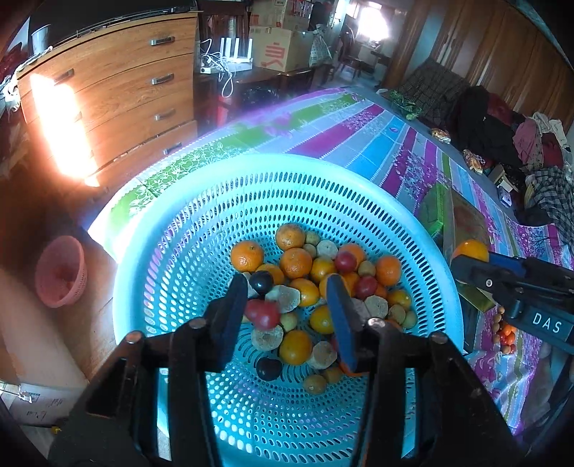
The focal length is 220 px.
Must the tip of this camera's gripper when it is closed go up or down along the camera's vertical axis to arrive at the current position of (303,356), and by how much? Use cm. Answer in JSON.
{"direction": "down", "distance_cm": 9.6}

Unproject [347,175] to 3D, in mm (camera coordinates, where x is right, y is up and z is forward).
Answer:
(88, 72, 286)

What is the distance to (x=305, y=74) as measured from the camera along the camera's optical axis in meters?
1.402

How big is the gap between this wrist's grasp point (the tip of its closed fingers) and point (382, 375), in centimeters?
8.7

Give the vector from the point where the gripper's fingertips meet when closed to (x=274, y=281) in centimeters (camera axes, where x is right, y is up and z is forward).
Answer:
(-0.9, -2.4, 11.1)

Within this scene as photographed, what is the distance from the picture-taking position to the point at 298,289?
0.241 meters

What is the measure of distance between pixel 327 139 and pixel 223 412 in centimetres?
57.7

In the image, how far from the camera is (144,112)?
698mm

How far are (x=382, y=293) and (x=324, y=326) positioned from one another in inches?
3.62

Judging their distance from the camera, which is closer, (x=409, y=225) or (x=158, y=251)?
(x=158, y=251)

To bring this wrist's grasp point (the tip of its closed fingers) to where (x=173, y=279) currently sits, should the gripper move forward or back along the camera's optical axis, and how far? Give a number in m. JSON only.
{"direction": "forward", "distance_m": 0.058}

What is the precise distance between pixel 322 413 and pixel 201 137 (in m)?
0.515

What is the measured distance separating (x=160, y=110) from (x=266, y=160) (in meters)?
0.857

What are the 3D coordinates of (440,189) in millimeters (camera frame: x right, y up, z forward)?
(359, 90, 404)

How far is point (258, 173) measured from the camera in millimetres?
254

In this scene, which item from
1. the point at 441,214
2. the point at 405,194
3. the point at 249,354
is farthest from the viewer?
the point at 405,194

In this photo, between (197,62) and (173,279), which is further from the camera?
(197,62)

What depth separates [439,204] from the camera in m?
0.361

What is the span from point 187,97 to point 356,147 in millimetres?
823

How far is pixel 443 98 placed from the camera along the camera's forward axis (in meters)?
1.212

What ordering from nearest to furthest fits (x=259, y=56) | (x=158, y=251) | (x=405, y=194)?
(x=158, y=251)
(x=405, y=194)
(x=259, y=56)

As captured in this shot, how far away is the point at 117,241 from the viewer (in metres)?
0.264

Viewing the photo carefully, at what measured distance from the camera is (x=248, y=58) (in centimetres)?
103.6

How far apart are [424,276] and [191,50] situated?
111.0 cm

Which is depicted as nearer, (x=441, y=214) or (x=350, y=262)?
(x=350, y=262)

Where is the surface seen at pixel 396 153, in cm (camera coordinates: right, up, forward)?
(35.5, 23.6, 59.8)

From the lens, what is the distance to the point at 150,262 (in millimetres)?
151
